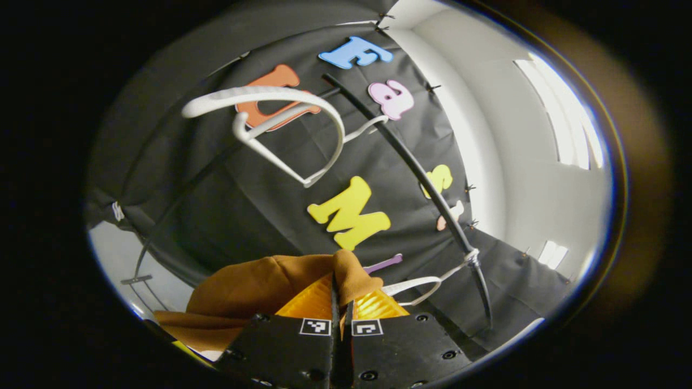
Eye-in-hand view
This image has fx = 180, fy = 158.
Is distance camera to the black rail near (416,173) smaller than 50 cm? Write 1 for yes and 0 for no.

1

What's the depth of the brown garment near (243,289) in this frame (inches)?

It's about 5 in away.

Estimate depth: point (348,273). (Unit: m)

It's roughly 0.13 m from the lens.

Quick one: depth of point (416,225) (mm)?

Depth: 914 mm.

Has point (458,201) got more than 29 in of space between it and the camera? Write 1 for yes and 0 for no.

1

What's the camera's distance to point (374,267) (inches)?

35 in or so.

